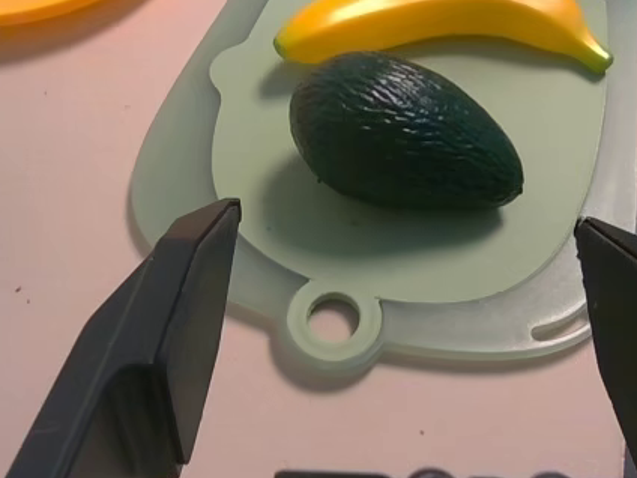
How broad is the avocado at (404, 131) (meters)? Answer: 0.053 meters
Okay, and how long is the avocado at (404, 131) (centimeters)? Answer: 9.3 centimeters
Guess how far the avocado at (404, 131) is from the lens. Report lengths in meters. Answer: 0.207 meters
